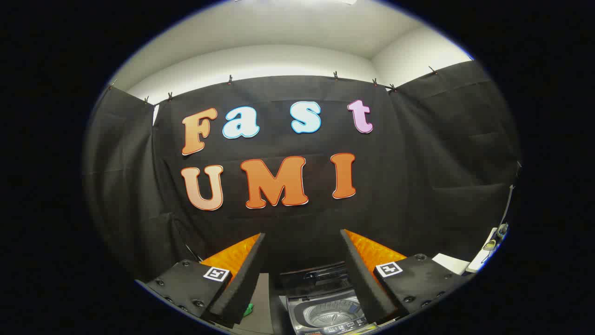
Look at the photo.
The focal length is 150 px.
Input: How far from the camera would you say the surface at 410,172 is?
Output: 96.9 cm
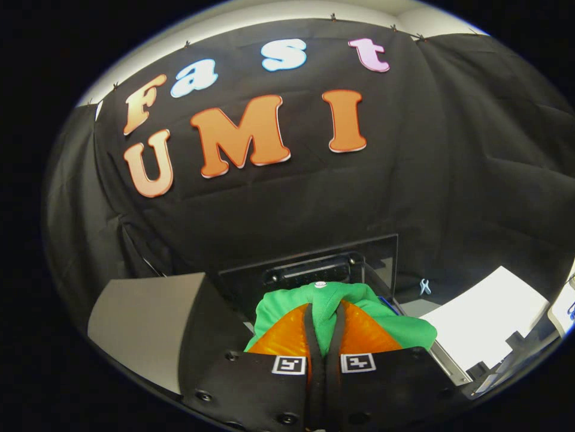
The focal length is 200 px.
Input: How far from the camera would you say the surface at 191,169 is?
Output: 79.5 cm
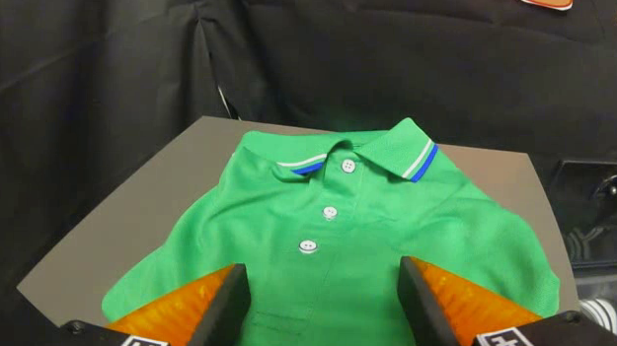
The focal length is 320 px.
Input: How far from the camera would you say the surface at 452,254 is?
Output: 18.3 cm
